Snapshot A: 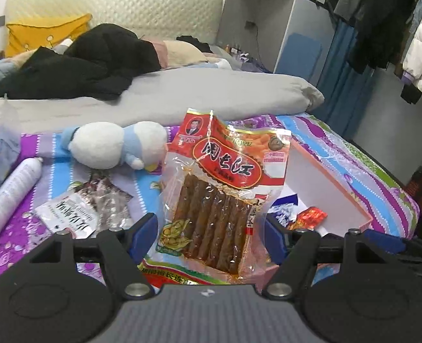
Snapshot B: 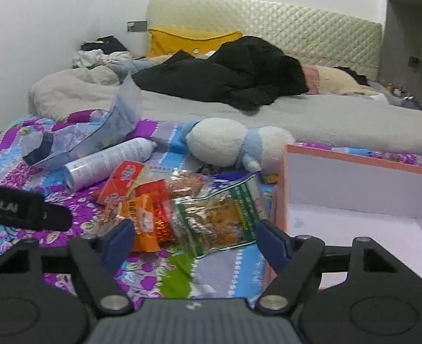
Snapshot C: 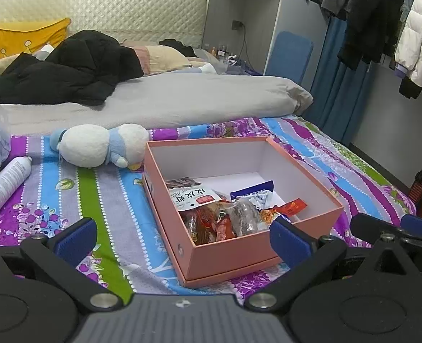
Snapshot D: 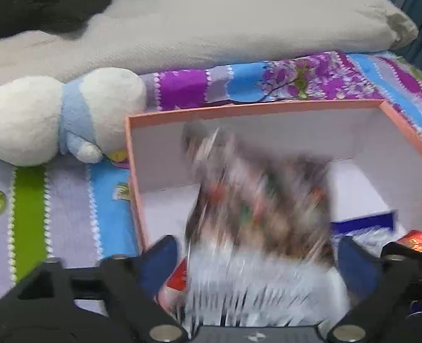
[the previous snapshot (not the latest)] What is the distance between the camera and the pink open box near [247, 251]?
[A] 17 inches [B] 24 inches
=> A
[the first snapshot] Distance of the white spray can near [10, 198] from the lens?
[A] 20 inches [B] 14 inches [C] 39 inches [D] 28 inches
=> B
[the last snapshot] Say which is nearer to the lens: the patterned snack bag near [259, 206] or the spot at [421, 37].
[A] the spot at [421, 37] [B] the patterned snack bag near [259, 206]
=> B
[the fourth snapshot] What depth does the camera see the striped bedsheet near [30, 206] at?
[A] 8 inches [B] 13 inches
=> B
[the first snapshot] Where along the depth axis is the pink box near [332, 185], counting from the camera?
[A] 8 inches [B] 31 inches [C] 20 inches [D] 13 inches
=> C
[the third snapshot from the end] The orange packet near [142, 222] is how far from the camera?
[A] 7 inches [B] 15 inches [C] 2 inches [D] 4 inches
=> B
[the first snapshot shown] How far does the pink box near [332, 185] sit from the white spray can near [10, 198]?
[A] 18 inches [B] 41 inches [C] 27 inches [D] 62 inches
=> C
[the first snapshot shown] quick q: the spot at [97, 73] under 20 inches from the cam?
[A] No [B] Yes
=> A
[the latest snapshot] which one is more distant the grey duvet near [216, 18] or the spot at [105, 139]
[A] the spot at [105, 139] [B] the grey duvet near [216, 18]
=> B
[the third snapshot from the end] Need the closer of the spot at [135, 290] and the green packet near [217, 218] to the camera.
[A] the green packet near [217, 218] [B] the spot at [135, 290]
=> B
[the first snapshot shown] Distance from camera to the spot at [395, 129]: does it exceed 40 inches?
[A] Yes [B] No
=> A
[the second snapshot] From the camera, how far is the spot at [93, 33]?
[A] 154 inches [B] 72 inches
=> B
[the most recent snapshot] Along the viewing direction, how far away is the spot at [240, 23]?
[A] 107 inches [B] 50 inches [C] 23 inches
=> C
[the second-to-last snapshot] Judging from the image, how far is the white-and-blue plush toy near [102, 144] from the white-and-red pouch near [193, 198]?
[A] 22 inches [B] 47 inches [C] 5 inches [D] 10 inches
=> D
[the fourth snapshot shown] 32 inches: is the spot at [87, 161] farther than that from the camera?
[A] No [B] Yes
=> A
